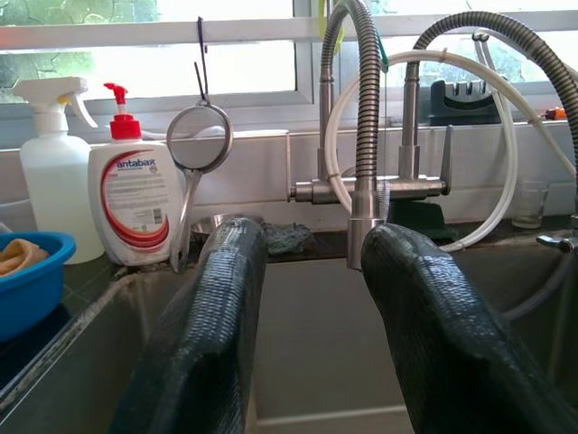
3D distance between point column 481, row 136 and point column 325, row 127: 21.1 centimeters
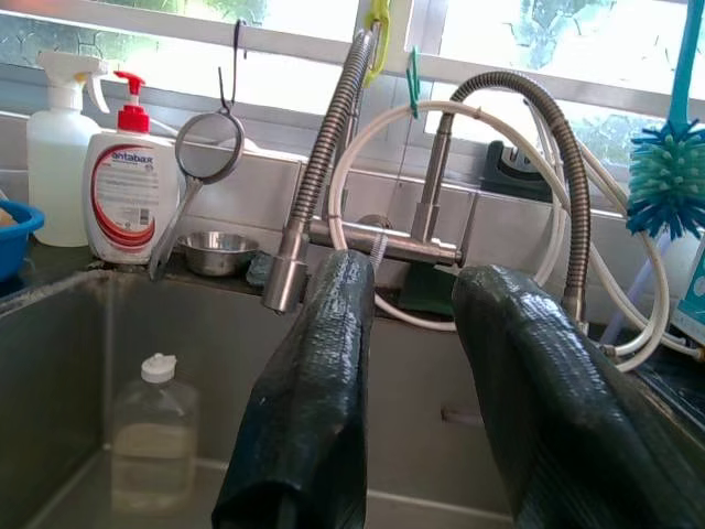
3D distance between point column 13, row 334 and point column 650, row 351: 49.5 centimeters
